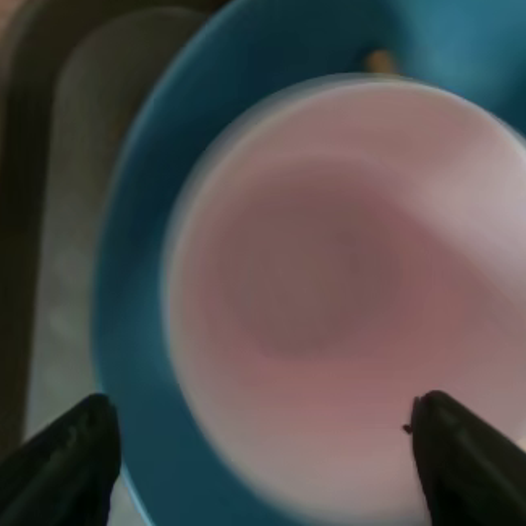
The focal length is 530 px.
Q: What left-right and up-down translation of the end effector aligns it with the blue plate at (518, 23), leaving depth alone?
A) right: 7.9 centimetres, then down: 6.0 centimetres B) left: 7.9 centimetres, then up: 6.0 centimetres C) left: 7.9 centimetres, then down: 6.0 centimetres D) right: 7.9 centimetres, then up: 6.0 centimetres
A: D)
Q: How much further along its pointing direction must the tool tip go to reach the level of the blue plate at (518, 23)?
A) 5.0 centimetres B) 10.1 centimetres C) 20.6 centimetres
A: B)
